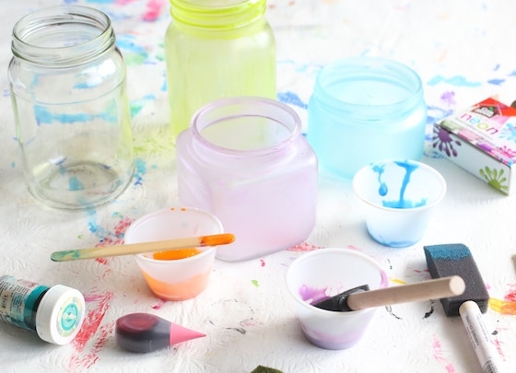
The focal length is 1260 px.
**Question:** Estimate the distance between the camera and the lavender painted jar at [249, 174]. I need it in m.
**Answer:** 0.809 m

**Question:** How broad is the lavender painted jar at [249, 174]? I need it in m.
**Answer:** 0.093 m

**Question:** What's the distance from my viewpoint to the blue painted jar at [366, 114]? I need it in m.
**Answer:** 0.876 m

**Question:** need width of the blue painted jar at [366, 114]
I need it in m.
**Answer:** 0.090 m

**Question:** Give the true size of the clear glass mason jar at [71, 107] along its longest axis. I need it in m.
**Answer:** 0.143 m

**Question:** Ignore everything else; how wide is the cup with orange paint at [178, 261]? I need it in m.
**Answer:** 0.058 m

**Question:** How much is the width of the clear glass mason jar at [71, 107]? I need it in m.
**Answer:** 0.080 m

